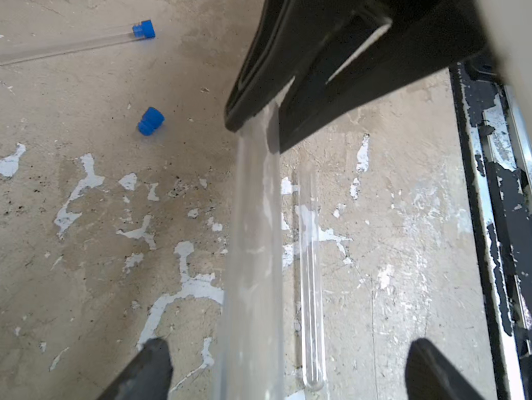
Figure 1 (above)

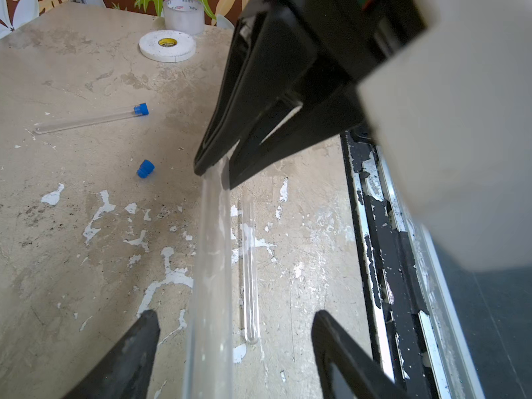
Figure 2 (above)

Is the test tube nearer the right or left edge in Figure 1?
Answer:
left
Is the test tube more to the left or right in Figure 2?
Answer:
left
